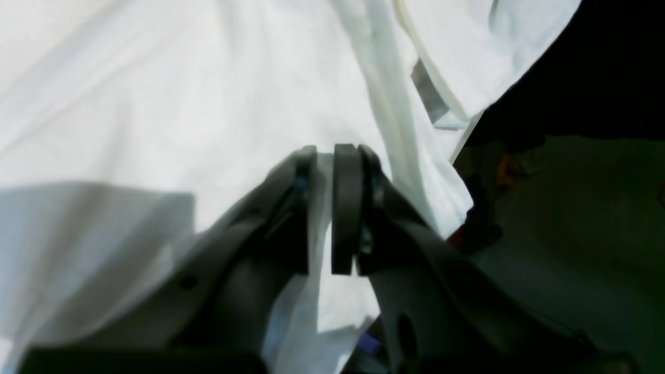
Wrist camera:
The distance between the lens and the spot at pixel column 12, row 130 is 3.2 in.
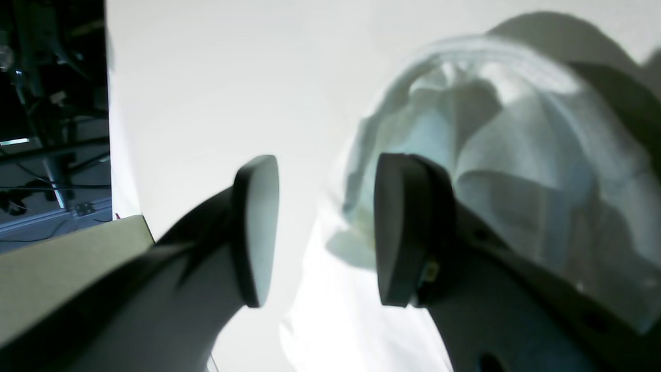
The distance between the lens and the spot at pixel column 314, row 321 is 10.1 in.
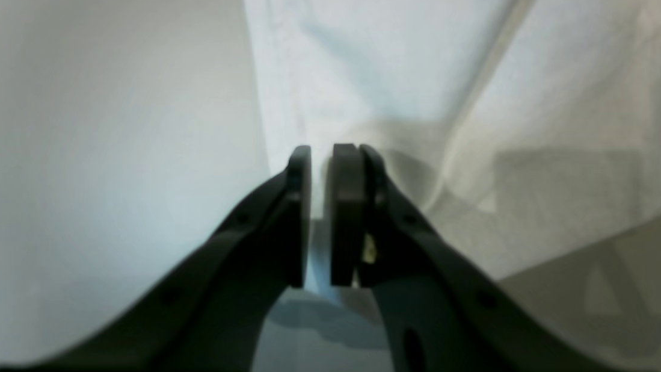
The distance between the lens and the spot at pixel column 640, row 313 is 5.5 in.
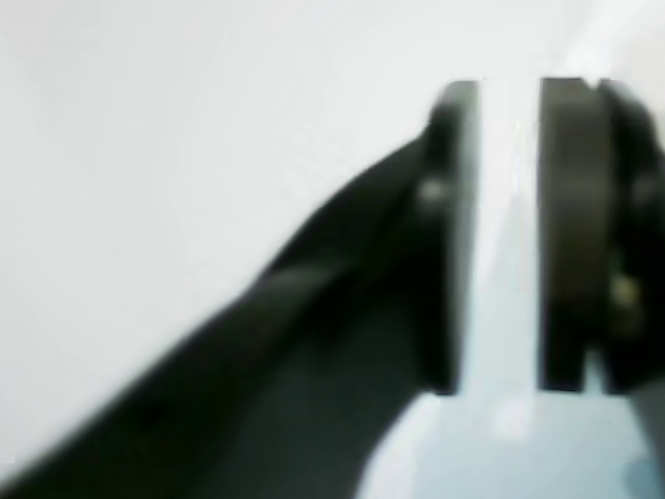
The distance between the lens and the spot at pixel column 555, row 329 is 3.7 in.
